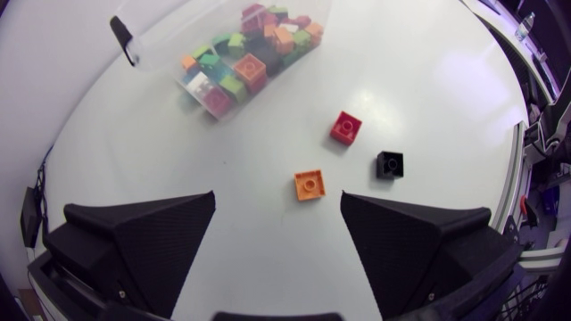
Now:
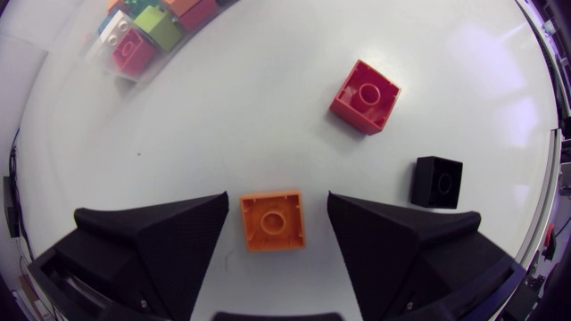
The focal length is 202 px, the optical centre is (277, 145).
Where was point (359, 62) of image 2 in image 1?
[342, 112]
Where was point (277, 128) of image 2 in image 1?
[305, 145]
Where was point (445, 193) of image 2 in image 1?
[394, 169]
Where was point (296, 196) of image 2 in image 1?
[319, 171]
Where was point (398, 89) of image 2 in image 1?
[361, 122]
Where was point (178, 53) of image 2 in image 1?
[245, 106]
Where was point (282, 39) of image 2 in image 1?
[303, 101]
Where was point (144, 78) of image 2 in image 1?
[224, 118]
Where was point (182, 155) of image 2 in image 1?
[255, 161]
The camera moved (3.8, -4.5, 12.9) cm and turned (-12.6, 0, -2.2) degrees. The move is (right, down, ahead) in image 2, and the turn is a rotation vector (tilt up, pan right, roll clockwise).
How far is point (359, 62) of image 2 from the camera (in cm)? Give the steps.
Match in image 1: (342, 112)
Lens distortion: too large to triangulate
Depth ≈ 10.3 cm
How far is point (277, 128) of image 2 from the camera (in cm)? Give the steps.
Match in image 1: (305, 145)
Lens distortion: small
With the camera's turn undone = (305, 145) rotated by (12.6, 0, 2.2) degrees = (307, 101)
Disparity in x = 307 − 277 = 30 px
Pixels from centre = 307 − 277 = 30 px
Depth = (focal length × move right − pixels from centre × move ahead) / disparity = (202 × 3.8 − 30 × 12.9) / 30 = (767.6 − 387) / 30 = 380.6 / 30 = 12.7 cm
